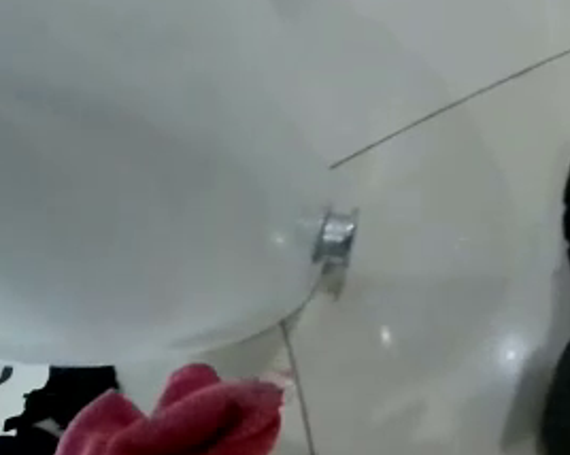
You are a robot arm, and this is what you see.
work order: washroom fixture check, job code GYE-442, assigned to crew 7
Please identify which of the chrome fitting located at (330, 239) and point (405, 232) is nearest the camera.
the chrome fitting located at (330, 239)
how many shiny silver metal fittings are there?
there's one shiny silver metal fitting.
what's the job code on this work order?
the job code is GYE-442.
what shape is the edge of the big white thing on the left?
smoothly curved
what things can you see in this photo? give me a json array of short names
["large white curved surface", "small shiny metal fitting", "reddish-pink cloth", "pale glossy tiles", "black objects at the edges"]
